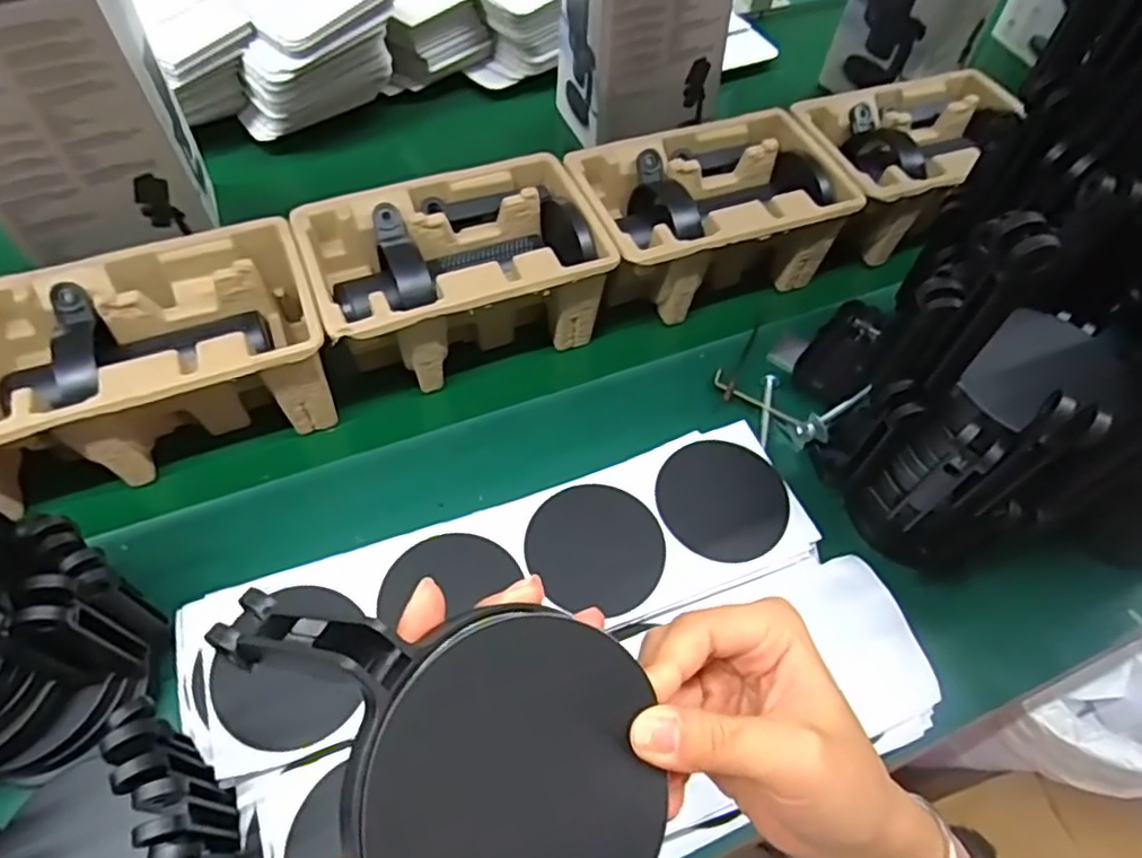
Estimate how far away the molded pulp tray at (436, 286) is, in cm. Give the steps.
Opposite edges: (323, 328), (612, 241)
Actual size ≈ 25.4 cm
Apparent size = sqrt((612 - 323)^2 + (328 - 241)^2) = 302 px
Focal length ≈ 690 px
Depth = focal length * actual size / apparent size = 690 * 25.4 / 302 = 58.0 cm
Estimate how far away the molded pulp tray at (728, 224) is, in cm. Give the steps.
Opposite edges: (610, 276), (865, 202)
Actual size ≈ 24.3 cm
Apparent size = sqrt((865 - 610)^2 + (276 - 202)^2) = 266 px
Depth = focal length * actual size / apparent size = 690 * 24.3 / 266 = 63.0 cm
